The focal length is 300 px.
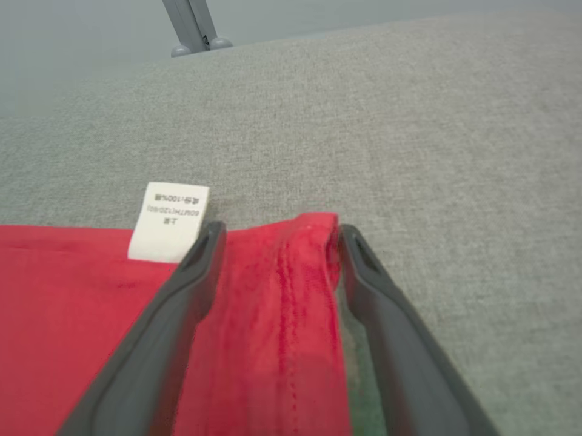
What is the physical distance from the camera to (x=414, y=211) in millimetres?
118

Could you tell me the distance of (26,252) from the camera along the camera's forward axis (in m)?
0.127

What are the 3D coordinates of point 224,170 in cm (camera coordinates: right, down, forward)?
(-3.2, -2.3, 14.2)

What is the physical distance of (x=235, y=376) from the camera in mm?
93

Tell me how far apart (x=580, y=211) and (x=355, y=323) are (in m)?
0.098

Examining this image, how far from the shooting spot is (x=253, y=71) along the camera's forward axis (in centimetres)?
19.4

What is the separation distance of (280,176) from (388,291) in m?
0.075

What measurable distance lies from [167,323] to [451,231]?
101mm

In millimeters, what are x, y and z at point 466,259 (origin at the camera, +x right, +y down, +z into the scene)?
(62, 15, 106)

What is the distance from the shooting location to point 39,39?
0.464 m

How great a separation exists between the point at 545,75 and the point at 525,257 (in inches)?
4.79

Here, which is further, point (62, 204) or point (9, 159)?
point (9, 159)

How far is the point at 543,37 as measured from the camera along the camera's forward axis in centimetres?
18.3

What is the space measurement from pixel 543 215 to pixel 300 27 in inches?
18.93

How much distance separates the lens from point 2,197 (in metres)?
0.152

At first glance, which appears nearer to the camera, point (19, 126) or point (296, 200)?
point (296, 200)

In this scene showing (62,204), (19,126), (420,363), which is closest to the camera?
(420,363)

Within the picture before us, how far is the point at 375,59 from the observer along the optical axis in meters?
0.186

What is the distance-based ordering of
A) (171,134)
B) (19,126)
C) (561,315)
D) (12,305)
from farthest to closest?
(19,126)
(171,134)
(12,305)
(561,315)

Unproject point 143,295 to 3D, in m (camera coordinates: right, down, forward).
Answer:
(-0.055, 0.029, 0.109)

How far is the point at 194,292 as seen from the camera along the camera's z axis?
0.255ft

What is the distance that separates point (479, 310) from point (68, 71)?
2.256 feet

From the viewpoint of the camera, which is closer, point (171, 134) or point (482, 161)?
point (482, 161)
